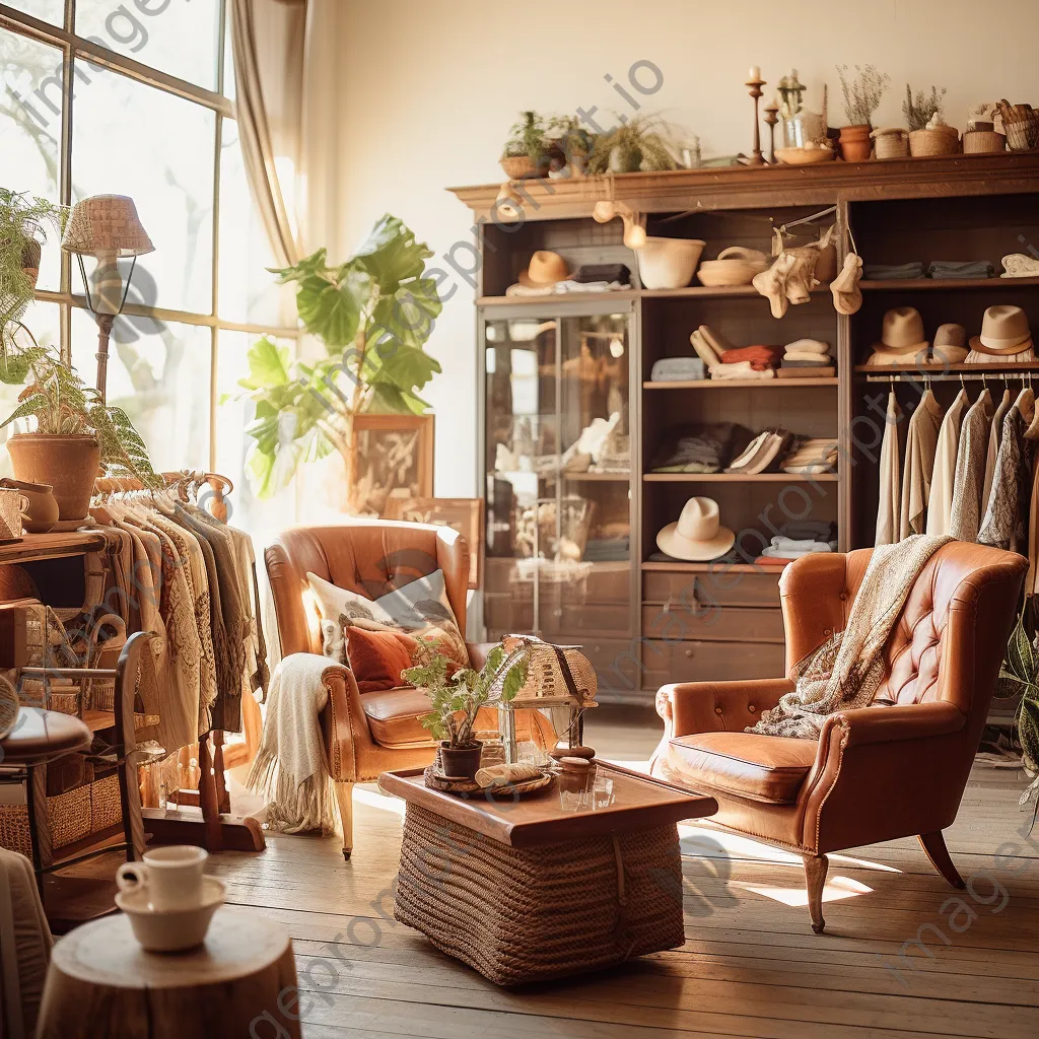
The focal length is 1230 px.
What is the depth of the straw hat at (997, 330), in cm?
486.3
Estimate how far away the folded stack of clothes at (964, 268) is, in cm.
494.1
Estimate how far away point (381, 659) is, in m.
3.928
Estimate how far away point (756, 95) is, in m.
5.117
